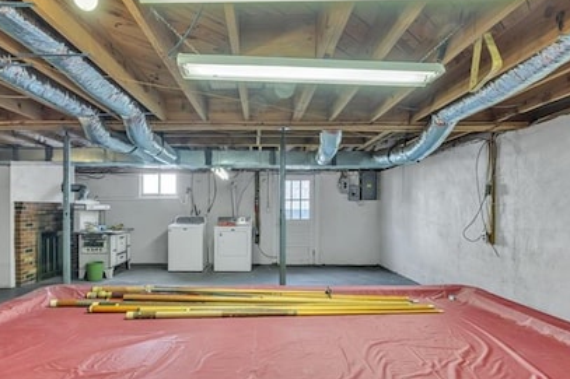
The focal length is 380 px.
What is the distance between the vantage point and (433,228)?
558 cm

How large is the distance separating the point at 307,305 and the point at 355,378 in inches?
34.8

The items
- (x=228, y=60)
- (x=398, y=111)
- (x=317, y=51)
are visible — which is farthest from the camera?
(x=398, y=111)

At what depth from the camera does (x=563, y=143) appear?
341 cm

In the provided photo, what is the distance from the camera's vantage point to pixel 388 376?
1304 millimetres

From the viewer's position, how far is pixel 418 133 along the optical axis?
4502mm

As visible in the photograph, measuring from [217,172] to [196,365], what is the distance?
5858 mm

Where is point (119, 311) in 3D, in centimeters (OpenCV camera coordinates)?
(-90, 67, 198)

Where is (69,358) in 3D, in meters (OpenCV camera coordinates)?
(-0.82, 0.64, 1.35)

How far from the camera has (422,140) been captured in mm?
3860

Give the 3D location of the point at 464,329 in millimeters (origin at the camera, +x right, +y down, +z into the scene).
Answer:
(836, 665, 1834)

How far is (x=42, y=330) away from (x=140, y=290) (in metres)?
0.72

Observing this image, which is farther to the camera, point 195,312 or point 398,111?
point 398,111

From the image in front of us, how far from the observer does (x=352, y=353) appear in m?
1.50

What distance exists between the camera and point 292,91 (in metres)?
3.16

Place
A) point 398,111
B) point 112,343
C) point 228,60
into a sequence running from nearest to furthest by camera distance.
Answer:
1. point 112,343
2. point 228,60
3. point 398,111

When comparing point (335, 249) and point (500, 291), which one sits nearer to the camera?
point (500, 291)

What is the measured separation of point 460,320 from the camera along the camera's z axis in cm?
197

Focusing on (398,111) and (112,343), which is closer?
(112,343)

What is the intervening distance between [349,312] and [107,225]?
642 centimetres

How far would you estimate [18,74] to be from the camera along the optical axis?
2.24m

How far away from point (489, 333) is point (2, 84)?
370 cm

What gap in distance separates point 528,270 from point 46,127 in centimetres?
474
